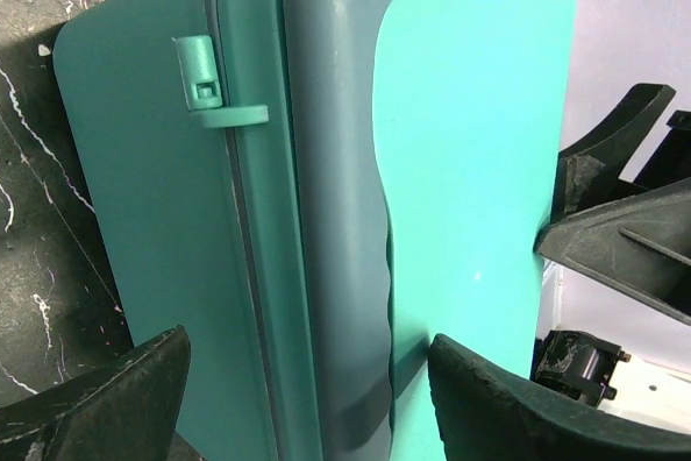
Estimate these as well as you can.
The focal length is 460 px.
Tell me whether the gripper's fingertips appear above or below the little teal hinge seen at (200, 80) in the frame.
below
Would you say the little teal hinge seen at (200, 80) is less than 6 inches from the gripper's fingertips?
yes
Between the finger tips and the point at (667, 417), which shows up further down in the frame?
the point at (667, 417)
